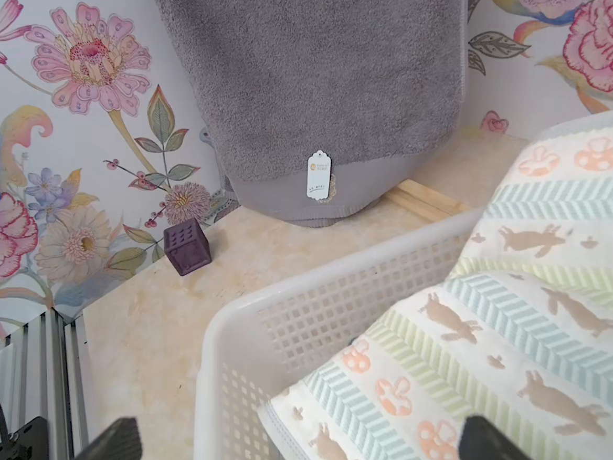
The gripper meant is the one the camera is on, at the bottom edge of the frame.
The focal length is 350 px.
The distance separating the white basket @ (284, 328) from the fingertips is 0.259 m.
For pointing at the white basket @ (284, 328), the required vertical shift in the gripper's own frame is down.
